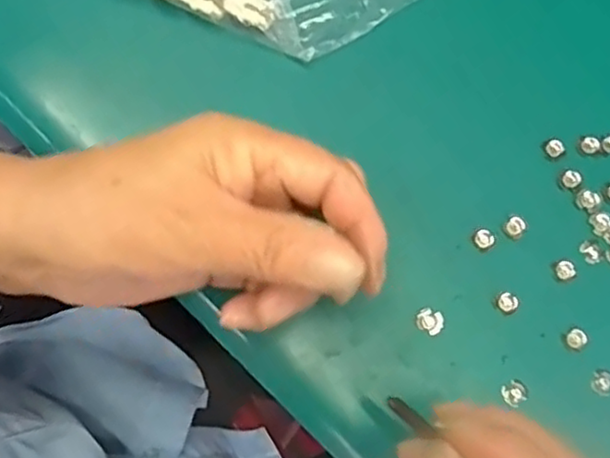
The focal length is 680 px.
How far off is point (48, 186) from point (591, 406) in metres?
0.23

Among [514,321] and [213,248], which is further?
[514,321]

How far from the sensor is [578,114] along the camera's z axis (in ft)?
1.01

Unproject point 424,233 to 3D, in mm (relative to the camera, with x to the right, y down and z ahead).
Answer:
(51, 2, 293)

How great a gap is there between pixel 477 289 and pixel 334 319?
0.206 ft

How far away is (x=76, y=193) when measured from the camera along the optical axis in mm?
219

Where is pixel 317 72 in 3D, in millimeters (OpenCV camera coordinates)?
(6, -70, 305)

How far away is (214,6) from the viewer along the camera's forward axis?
0.995ft

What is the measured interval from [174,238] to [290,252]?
0.04 metres

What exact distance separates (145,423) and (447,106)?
25.5 centimetres

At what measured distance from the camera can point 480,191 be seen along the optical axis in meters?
0.30

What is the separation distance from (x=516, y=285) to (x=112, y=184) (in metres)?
0.17

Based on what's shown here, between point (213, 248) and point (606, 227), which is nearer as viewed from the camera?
point (213, 248)

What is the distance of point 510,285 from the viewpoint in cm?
29.0

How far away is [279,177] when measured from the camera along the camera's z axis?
22.8cm

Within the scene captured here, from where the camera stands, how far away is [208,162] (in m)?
0.22

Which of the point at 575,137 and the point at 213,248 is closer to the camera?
the point at 213,248

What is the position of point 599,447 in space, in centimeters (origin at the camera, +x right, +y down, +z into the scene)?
(12.0, 8.9, 27.6)

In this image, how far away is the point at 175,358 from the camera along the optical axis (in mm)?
469

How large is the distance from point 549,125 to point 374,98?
0.08 meters

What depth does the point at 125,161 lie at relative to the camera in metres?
0.22
